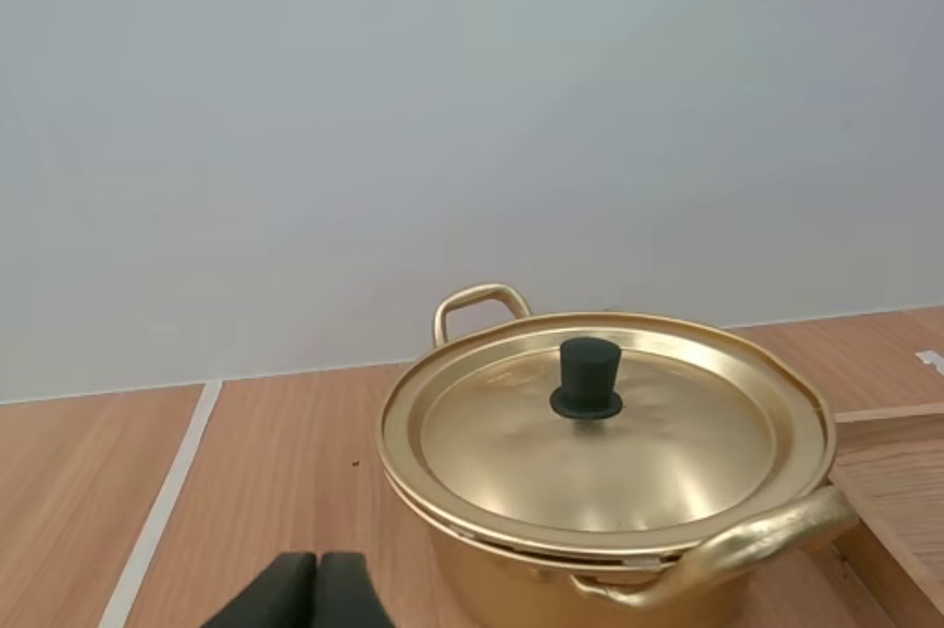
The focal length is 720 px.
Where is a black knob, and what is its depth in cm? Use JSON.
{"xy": [588, 375], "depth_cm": 26.5}
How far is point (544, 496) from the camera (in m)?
0.244
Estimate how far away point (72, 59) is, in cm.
39.9
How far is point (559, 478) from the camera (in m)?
0.250
